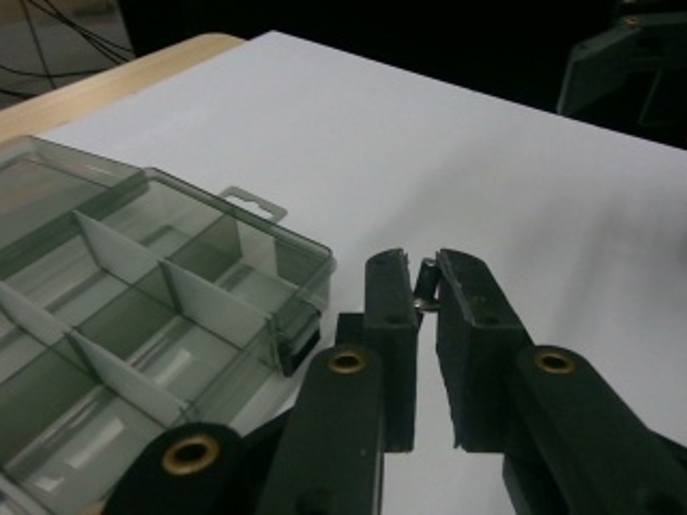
camera range gap the surface at 554,217 over the surface at 9,398: 13.6 cm
the surface at 213,198 distance to camera: 26.2 cm
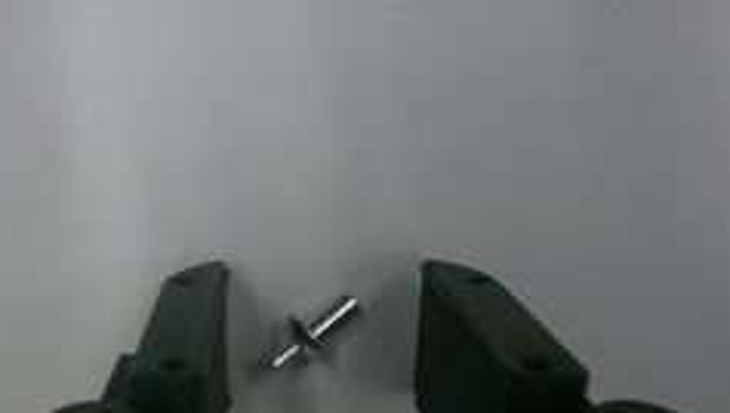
the small metal rivet at 312,334 distance to camera: 10.5 cm
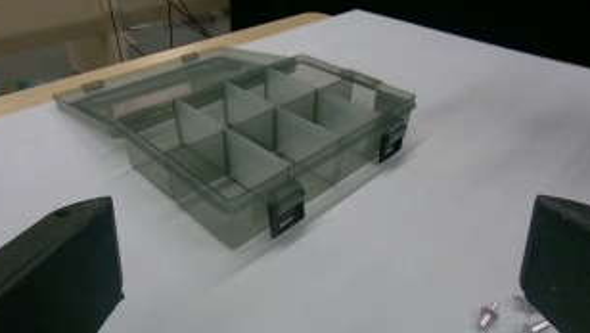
the screws at 529,332 distance to camera: 21.2 cm
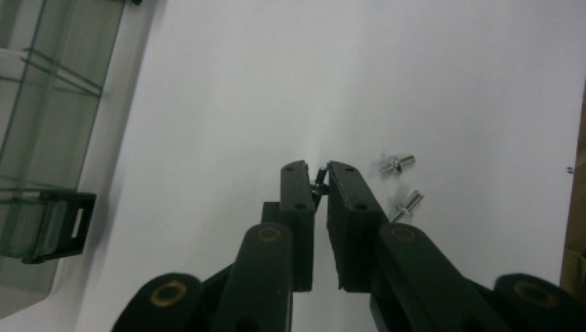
the surface at 567,289 distance to camera: 13.3 cm
